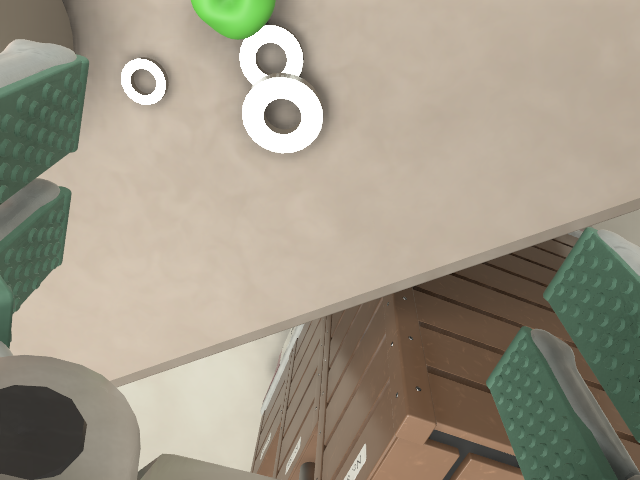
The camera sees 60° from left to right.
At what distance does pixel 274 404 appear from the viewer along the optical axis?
1314 millimetres

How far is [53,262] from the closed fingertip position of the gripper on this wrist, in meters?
0.061

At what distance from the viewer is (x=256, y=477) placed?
4.4cm

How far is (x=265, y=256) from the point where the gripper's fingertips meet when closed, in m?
0.414

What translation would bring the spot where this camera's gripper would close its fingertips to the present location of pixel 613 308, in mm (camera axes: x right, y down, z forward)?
(59, 13, -20)

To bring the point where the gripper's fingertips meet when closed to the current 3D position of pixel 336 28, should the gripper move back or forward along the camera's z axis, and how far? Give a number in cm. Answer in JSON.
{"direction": "forward", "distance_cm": 31.2}

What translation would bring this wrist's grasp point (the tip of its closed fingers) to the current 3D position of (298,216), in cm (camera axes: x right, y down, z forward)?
(-2.0, -2.3, 38.9)

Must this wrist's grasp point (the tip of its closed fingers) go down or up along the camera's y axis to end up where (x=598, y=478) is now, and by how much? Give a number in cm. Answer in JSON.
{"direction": "down", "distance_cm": 4.3}

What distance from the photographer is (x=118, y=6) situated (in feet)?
1.451

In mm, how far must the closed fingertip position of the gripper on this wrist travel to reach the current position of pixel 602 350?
64

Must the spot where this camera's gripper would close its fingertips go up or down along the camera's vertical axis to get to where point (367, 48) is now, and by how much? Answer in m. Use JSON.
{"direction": "up", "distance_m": 0.156}

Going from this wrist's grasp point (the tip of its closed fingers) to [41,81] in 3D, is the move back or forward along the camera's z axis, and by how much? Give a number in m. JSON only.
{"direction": "back", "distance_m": 0.037}

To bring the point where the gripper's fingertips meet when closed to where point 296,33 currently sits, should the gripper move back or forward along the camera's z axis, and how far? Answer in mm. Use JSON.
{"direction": "forward", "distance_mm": 315}

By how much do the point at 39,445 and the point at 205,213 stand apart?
496 millimetres

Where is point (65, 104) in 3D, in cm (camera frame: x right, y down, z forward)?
(-4.8, -2.6, 10.4)

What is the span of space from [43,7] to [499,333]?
575 millimetres

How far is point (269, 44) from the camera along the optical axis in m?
0.449

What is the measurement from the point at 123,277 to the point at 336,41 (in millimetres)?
314

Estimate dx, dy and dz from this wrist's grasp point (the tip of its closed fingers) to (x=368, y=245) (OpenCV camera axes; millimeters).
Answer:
(47, 4, 399)

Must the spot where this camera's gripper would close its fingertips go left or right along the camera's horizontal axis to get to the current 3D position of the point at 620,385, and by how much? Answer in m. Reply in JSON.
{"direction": "right", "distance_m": 0.057}
